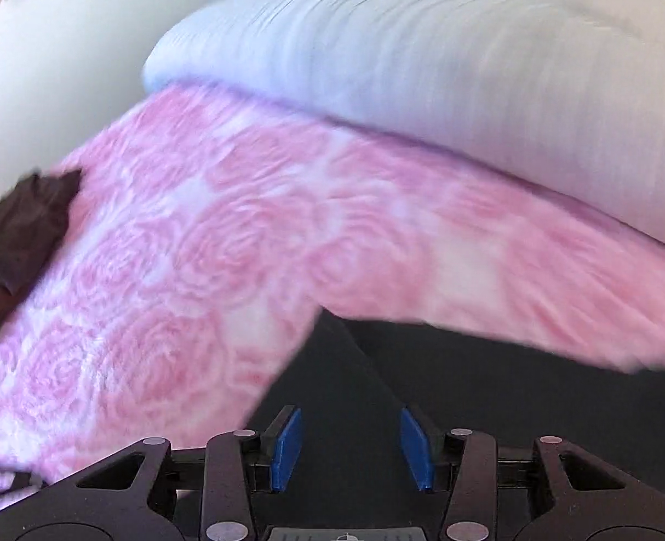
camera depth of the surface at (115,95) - 125.2 centimetres
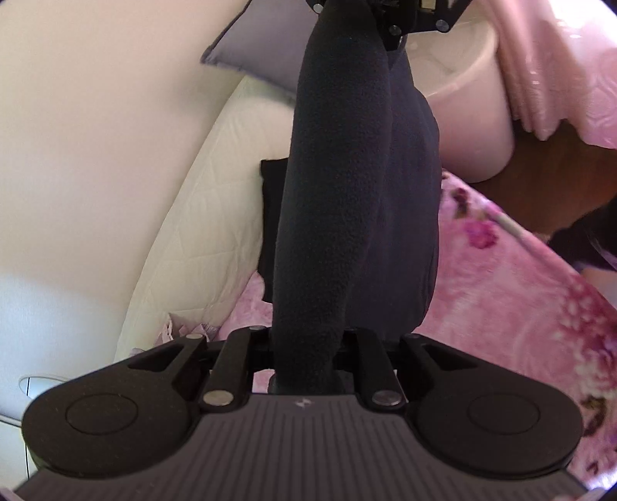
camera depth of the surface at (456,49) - 46.9 centimetres
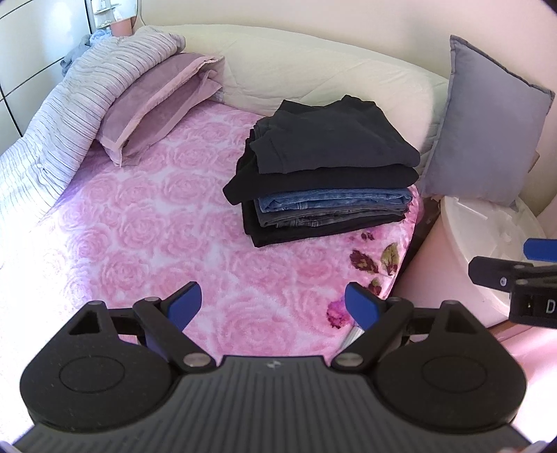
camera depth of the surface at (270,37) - 64.6 centimetres
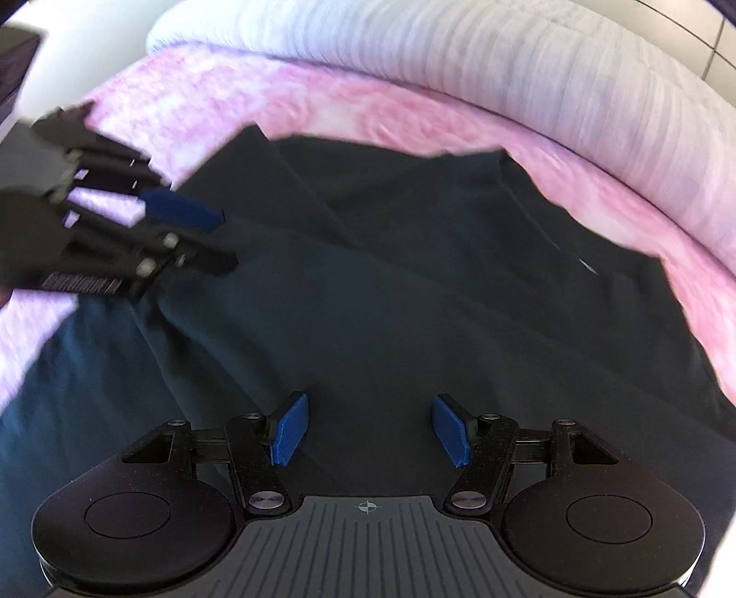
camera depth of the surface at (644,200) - 20.9 centimetres
